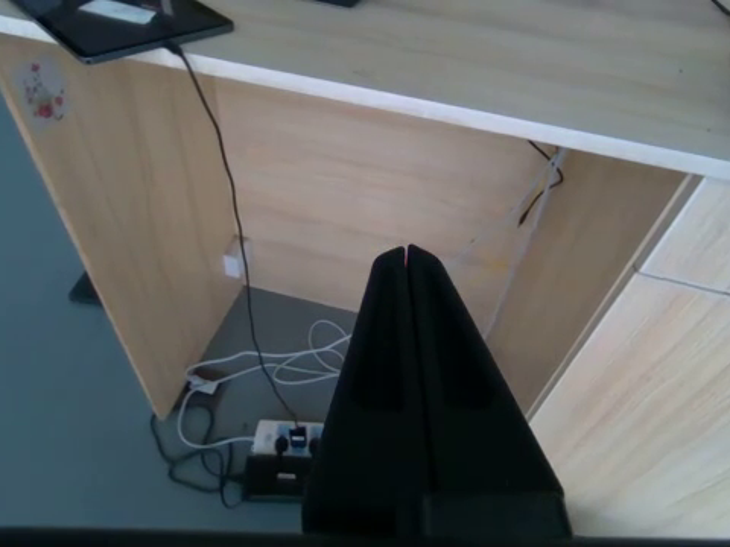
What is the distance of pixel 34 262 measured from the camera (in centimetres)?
157.5

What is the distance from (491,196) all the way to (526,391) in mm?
448

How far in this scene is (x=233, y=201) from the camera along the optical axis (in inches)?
51.05

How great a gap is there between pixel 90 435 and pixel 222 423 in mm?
318

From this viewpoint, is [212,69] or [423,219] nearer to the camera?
[212,69]

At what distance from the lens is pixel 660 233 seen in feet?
1.786

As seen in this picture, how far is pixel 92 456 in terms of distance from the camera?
1201 millimetres

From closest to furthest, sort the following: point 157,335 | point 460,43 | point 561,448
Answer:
point 460,43
point 561,448
point 157,335

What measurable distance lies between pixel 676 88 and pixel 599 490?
0.743 m

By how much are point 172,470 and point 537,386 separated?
87.2 centimetres

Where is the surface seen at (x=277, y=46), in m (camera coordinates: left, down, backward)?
(0.086, -0.226, -0.506)

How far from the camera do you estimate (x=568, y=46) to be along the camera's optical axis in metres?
0.578

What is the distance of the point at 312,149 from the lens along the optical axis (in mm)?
1142

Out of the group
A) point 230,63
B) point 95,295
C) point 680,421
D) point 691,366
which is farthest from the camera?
point 95,295

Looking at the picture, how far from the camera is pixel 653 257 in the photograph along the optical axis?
558 millimetres

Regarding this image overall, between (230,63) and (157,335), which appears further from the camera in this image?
(157,335)

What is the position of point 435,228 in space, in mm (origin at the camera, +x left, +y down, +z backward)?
(-177, -107, -1225)

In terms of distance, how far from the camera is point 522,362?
96.1cm

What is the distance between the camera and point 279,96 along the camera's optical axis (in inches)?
42.10

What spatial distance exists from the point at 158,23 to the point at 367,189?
72.5 cm

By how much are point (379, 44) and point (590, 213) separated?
1.399ft

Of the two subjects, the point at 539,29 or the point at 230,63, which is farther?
the point at 539,29

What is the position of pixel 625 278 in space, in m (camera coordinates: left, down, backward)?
(-0.316, 0.007, -0.597)
